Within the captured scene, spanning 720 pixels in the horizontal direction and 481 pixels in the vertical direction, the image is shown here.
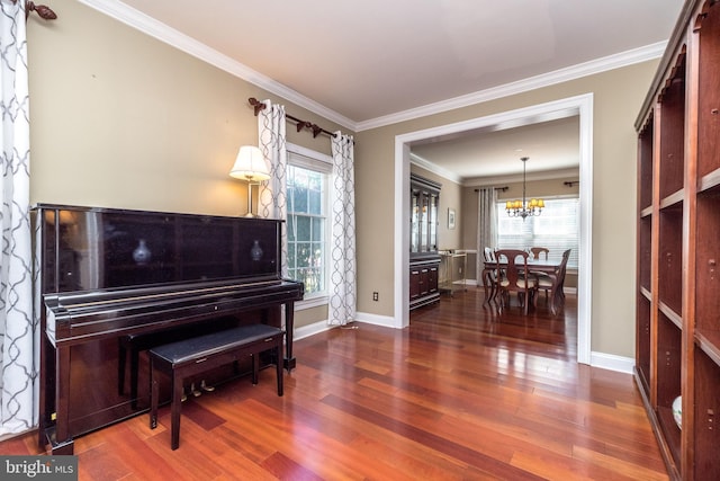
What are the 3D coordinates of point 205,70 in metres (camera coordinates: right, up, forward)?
(-1.24, 1.36, 2.59)

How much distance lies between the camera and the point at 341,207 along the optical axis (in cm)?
376

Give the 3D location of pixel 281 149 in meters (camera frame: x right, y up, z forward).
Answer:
(-0.74, 0.86, 3.04)

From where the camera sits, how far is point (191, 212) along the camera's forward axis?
97.2 inches

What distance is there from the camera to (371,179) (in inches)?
162

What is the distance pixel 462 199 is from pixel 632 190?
213 inches

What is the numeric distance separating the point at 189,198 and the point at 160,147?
402 millimetres

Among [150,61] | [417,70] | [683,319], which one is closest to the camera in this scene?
[683,319]

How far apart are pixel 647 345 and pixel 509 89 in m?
2.45

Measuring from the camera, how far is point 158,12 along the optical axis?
2154 millimetres

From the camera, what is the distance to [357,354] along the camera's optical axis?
9.70ft

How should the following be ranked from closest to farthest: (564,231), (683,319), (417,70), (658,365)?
(683,319)
(658,365)
(417,70)
(564,231)

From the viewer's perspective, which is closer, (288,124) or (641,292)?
(641,292)

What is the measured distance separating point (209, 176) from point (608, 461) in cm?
305

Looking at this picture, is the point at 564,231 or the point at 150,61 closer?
the point at 150,61

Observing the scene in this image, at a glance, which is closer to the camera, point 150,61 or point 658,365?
point 658,365

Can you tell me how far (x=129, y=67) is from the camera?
2.16m

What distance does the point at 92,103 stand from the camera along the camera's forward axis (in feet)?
6.54

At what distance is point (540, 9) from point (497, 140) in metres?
2.84

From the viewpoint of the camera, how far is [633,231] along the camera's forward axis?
2.62 metres

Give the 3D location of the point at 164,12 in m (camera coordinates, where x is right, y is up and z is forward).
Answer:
(-1.30, 1.52, 2.15)

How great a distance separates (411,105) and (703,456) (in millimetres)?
3415

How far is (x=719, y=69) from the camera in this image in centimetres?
117
